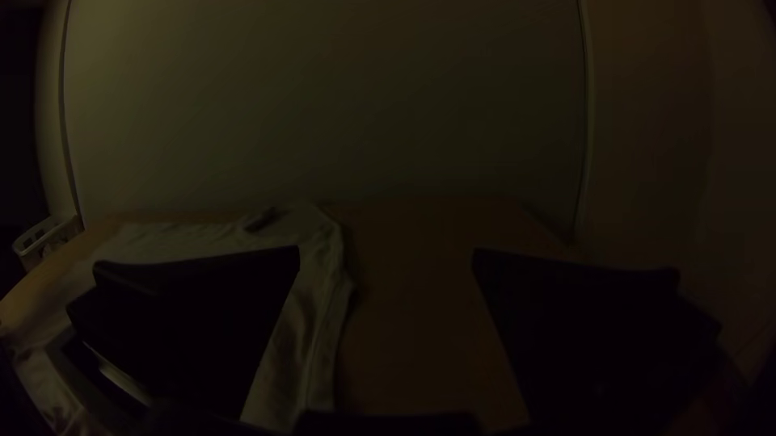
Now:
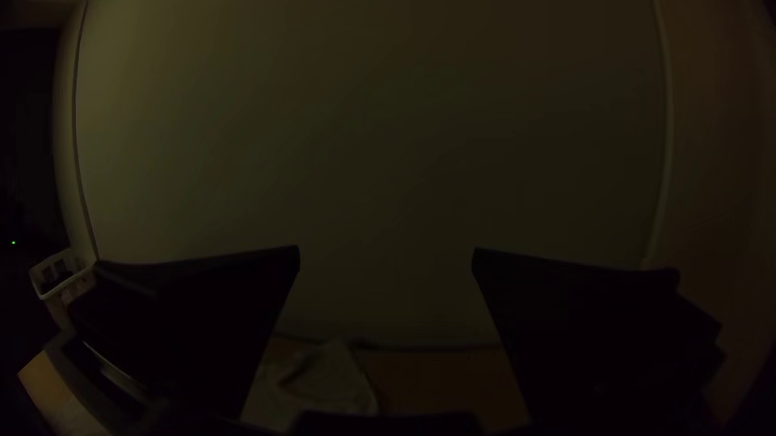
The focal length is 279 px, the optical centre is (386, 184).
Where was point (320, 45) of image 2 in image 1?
out of view
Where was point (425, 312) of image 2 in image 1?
[381, 162]
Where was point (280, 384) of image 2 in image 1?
[247, 234]
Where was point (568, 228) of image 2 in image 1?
[498, 84]
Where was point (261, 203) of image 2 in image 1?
[241, 78]
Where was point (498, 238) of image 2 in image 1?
[435, 88]
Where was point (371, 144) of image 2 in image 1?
[329, 21]
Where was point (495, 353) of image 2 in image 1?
[452, 198]
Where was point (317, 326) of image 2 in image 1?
[284, 195]
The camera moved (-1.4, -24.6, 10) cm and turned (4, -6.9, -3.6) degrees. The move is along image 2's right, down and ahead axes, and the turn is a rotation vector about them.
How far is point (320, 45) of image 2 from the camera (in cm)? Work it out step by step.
Match in image 1: out of view, so can't triangulate
Depth by eye ≈ 39.5 cm
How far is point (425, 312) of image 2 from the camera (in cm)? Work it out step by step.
Match in image 1: (381, 162)
Lens distortion: too large to triangulate
Depth by eye ≈ 48.6 cm
